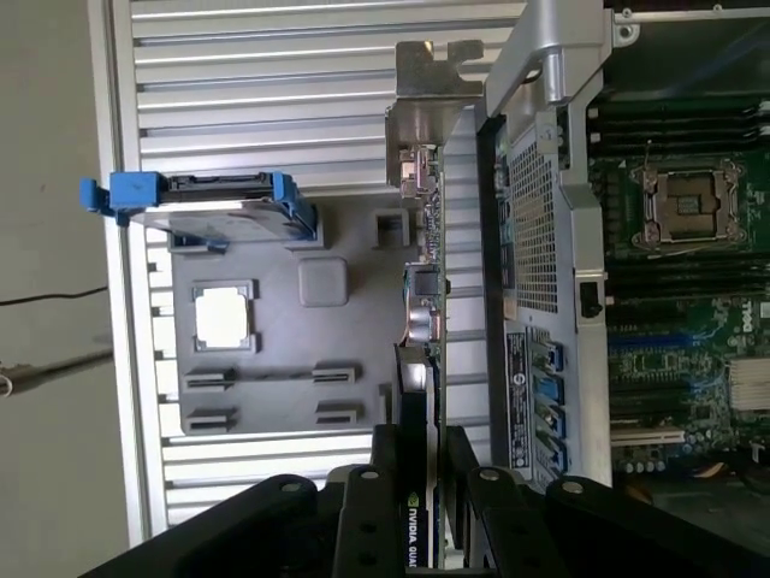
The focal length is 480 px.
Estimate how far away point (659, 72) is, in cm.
35.5
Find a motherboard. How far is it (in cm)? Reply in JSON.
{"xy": [680, 167], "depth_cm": 40.4}
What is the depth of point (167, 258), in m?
0.424
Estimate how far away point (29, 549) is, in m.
1.259
